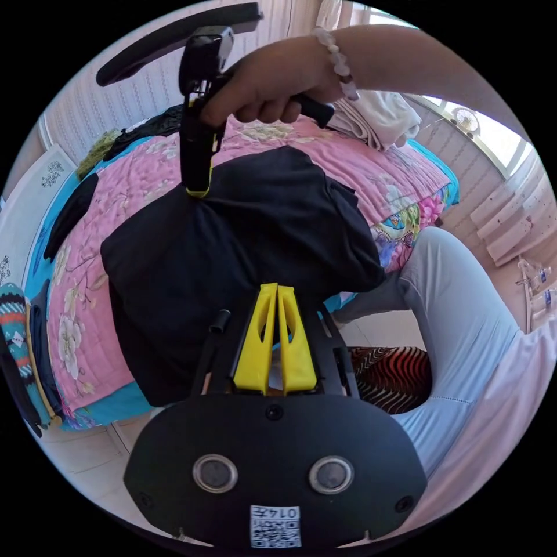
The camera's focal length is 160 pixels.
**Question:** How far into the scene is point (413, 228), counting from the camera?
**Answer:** 309 mm.

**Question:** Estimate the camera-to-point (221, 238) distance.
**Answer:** 182 mm.

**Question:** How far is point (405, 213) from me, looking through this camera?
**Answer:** 290 mm.

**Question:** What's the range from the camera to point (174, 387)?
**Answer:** 152 mm.

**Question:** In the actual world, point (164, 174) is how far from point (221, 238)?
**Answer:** 281 mm.

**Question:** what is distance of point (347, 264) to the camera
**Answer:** 205 mm.

